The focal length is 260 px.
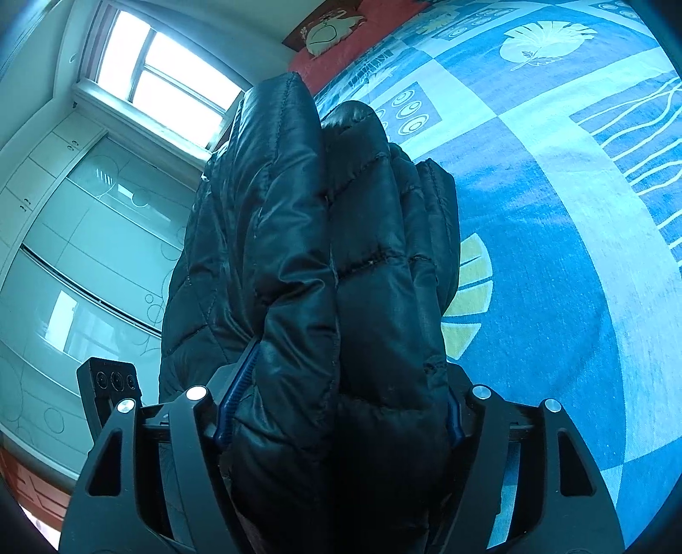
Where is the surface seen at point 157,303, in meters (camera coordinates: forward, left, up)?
(1.730, 1.489, -0.215)

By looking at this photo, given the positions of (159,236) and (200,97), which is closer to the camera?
(200,97)

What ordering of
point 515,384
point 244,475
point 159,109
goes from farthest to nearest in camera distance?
1. point 159,109
2. point 515,384
3. point 244,475

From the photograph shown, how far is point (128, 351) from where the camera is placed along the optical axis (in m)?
1.447

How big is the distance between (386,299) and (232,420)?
0.065 metres

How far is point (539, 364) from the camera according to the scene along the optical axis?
0.078m

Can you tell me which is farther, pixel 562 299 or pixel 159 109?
pixel 159 109

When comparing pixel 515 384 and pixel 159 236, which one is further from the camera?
pixel 159 236

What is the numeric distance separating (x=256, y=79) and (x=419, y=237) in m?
1.787

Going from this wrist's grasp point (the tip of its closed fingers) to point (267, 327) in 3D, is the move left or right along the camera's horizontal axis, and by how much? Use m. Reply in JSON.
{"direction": "left", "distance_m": 0.026}

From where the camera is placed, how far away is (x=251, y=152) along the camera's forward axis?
10.9cm

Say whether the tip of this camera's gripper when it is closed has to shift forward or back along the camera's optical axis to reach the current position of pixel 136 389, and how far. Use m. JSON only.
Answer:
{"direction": "forward", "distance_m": 0.067}

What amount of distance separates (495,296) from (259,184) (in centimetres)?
11.8

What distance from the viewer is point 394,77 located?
0.346 metres

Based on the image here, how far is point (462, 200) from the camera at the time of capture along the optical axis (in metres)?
0.147

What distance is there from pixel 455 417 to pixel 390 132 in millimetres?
277

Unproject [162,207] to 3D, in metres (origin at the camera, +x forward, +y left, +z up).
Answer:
(1.958, 1.670, 0.645)

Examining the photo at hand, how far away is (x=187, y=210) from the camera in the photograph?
84.52 inches

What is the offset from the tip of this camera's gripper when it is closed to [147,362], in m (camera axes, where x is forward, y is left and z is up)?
(1.404, 1.500, -0.626)

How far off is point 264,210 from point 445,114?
0.203m

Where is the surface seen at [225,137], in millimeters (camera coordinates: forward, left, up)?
(1806, 973, 1170)

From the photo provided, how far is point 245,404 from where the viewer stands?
0.246 feet

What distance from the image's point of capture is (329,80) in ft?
3.115

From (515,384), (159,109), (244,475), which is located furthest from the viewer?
(159,109)

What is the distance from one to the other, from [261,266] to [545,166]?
154mm

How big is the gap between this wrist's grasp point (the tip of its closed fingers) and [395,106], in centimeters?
30.5

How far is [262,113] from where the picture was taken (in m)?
0.117
